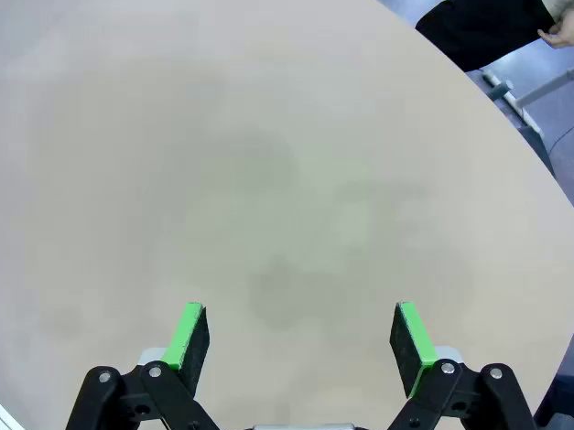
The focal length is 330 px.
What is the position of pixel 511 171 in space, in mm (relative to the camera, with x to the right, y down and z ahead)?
(257, -51, 320)

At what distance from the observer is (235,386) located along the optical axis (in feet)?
0.786

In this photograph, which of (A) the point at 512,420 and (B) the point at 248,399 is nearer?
(A) the point at 512,420

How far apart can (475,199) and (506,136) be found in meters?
0.106

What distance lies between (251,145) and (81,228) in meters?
0.159

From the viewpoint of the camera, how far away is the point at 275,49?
0.951 ft

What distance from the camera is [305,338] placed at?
25.5 centimetres

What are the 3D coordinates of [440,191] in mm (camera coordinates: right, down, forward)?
(148, -23, 296)

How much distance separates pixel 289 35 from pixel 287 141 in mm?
116

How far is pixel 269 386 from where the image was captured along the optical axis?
0.244 m

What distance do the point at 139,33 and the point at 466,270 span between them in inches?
15.56

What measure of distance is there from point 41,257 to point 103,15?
25.0cm

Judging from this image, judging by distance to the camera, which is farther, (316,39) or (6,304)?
(316,39)

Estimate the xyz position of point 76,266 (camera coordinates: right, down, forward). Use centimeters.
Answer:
(-17.2, 4.2, 23.2)

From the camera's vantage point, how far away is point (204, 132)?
26.7 cm

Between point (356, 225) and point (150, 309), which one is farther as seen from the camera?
point (356, 225)

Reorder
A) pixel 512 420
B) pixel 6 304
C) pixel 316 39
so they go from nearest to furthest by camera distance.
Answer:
pixel 512 420
pixel 6 304
pixel 316 39

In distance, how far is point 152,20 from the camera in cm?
27.5

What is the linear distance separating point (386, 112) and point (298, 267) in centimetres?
16.9

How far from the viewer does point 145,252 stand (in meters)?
0.244

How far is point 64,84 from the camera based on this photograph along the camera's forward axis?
0.251 metres

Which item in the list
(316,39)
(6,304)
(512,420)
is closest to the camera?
(512,420)

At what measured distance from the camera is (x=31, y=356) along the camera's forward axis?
21.1 centimetres
